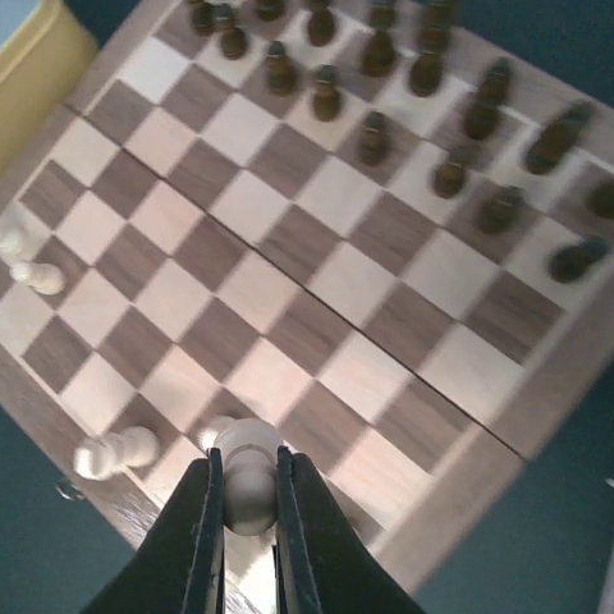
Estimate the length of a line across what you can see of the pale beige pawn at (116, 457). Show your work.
Real size ~ 1.6 cm
Edge pixels: (110, 433), (121, 473)
Apparent size = sqrt((121 - 110)**2 + (473 - 433)**2) = 41 px
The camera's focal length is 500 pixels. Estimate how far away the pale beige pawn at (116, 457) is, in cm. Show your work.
Depth = focal length * real size / apparent size = 500 * 1.6 / 41 = 19.5 cm
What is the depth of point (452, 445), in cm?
20.6
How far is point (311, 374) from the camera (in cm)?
22.3
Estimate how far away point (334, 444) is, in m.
0.22
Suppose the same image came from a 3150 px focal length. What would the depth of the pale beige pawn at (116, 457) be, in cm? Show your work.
Depth = focal length * real size / apparent size = 3150 * 1.6 / 41 = 122.9 cm
